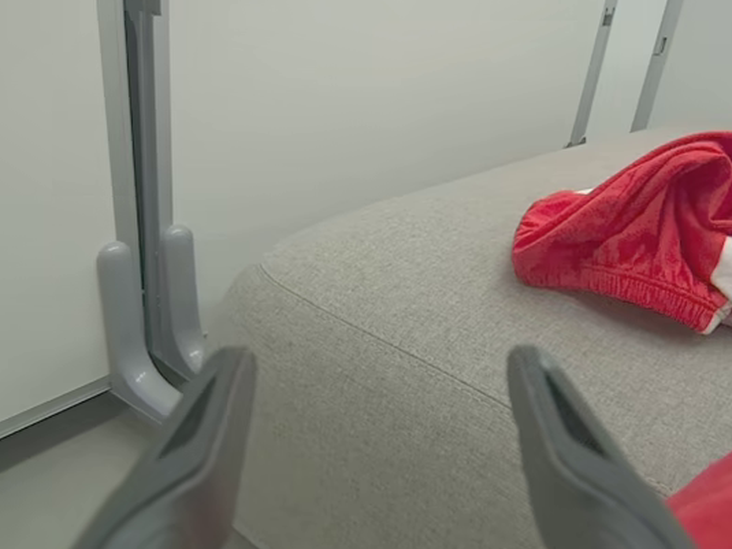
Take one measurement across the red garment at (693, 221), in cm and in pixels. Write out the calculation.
Actual size ≈ 11.1 cm
Endpoints: (689, 136), (699, 330)
Size in the image = sqrt((699 - 689)^2 + (330 - 136)^2) = 194 px
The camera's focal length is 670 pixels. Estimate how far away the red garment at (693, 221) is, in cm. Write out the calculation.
Distance = focal length * actual size / size in the image = 670 * 11.1 / 194 = 38.3 cm
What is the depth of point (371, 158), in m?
1.003
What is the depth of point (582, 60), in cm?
139.6
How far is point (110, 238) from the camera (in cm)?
71.9
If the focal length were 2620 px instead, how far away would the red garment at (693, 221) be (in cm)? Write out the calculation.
Distance = focal length * actual size / size in the image = 2620 * 11.1 / 194 = 149.9 cm
